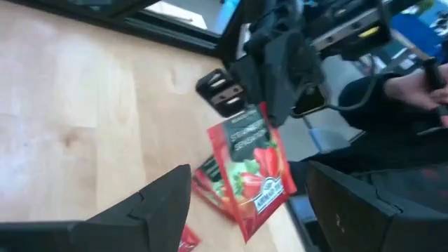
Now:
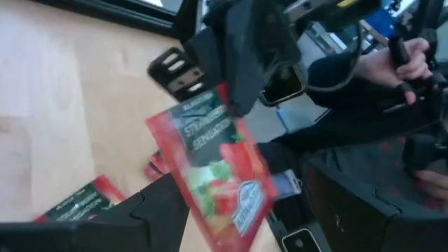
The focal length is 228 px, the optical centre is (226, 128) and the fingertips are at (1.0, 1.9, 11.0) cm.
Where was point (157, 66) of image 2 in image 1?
[204, 84]
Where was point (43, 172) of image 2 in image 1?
[105, 178]
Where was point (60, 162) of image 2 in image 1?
[118, 170]
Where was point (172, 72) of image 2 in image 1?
[215, 88]
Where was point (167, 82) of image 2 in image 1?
[210, 96]
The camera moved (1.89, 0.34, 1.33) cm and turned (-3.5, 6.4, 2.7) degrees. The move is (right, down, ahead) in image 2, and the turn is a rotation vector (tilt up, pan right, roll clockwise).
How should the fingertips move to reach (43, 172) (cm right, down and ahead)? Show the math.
Same point in image 1: (105, 178)
Lens distortion: small
Corrected for the turn = (105, 178) rotated by (3.5, -6.4, -2.7) degrees = (74, 173)
Shift in x = 74 - 43 = 31 px
Pixels from centre = 74 - 226 = -152 px
Depth = (focal length × move right - pixels from centre × move ahead) / shift = (228 × 1.89 - (-152) × 1.33) / 31 = (430.92 - (-202.16)) / 31 = 633.08 / 31 = 20.4 cm
Right of the camera ≈ -16.6 cm
Down from the camera ≈ 4.0 cm
From the fingertips = (right, down, depth) - fingertips = (-16.6, 4.0, 20.4) - (1.0, 1.9, 11.0) = (-17.6, 2.1, 9.4) cm
Between the fingers? no
